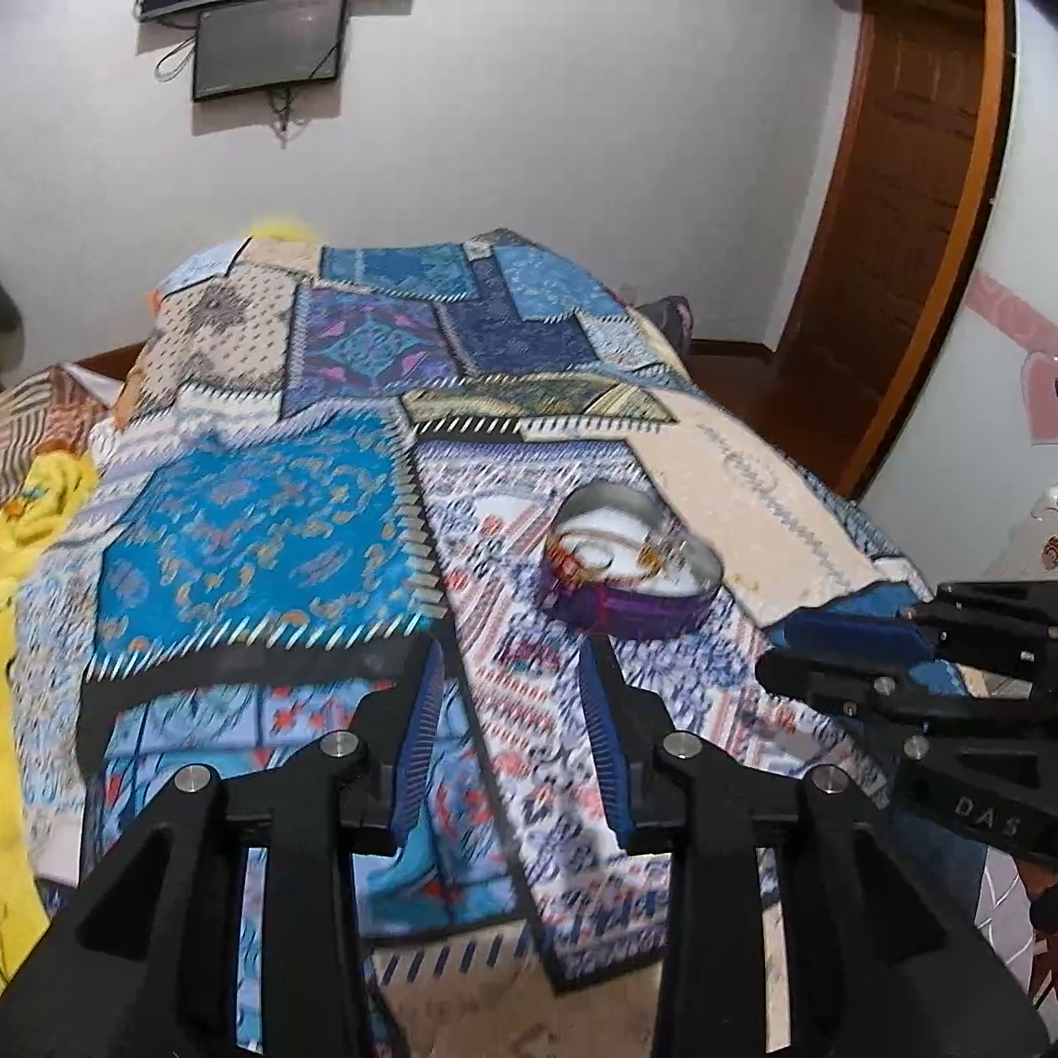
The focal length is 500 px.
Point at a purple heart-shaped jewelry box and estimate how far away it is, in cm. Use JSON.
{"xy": [635, 607], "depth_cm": 23.3}
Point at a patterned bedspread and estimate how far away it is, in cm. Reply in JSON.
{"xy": [251, 530], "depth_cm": 27.5}
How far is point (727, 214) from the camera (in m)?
1.54
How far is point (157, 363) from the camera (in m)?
0.49
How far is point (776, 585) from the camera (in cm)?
29.6
